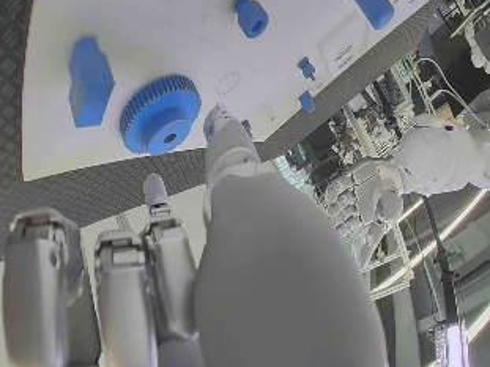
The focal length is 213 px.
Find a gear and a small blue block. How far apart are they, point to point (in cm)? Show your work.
Gear: at (159, 115), depth ≈ 12.8 cm
Small blue block: at (88, 82), depth ≈ 6.5 cm
Difference in the image plane ≈ 1.4 cm
Depth difference = 12.8 - 6.5 = 6.3 cm
Total distance = √(difference in the image plane² + depth difference²) = √(1.4² + 6.3²) = 6.5 cm
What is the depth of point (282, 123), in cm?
38.6
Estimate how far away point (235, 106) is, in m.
0.22
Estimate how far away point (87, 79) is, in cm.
6.5
